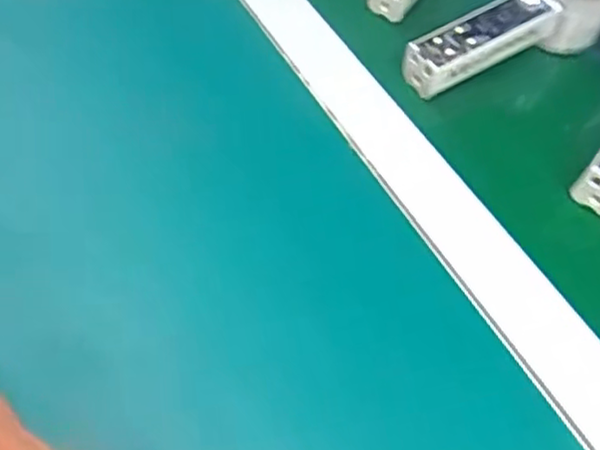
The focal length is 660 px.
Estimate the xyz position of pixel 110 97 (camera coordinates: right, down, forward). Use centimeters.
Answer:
(-14.9, -10.0, 49.8)

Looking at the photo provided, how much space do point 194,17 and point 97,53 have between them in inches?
3.31

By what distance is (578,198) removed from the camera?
0.397 meters

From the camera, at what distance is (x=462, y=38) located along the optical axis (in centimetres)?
41.5

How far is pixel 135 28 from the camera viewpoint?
0.471 m

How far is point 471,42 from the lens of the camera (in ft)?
1.358

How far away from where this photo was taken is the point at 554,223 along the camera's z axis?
41.3cm

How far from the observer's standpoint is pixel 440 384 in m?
0.365

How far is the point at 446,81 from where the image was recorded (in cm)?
41.9

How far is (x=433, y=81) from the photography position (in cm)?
41.1

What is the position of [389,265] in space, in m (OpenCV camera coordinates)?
(0.050, 0.022, 0.389)

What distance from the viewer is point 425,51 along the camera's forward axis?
0.406 metres

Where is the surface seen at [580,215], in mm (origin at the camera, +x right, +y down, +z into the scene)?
(160, -7, 405)

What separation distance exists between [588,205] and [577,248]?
2.8 cm
